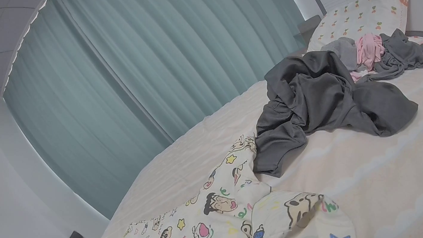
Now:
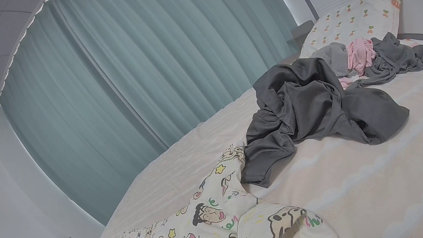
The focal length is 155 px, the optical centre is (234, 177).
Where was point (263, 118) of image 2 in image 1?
[274, 109]
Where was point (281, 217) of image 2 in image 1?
[299, 202]
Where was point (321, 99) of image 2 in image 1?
[333, 91]
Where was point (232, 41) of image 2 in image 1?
[239, 35]
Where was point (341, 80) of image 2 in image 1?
[351, 74]
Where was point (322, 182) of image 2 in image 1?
[335, 171]
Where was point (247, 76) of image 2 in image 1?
[254, 71]
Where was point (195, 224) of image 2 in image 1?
[206, 213]
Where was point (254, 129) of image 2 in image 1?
[265, 120]
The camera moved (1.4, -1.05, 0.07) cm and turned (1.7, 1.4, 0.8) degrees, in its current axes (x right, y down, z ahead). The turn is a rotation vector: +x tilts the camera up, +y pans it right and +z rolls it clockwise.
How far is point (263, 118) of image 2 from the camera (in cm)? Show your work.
Match in image 1: (274, 109)
Lens distortion: too large to triangulate
Depth: about 30.2 cm
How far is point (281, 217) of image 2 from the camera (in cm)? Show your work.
Match in image 1: (299, 202)
Lens distortion: small
With the camera's turn undone = (299, 202) rotated by (-1.7, -1.4, -0.8) degrees = (295, 206)
Disparity in x = 295 - 281 = 14 px
Pixels from centre = 295 - 234 = 61 px
Depth = (focal length * move right - pixels from centre * move ahead) / disparity = (155 * 1.4 - 61 * 0.07) / 14 = (217 - 4.27) / 14 = 212.73 / 14 = 15.2 cm
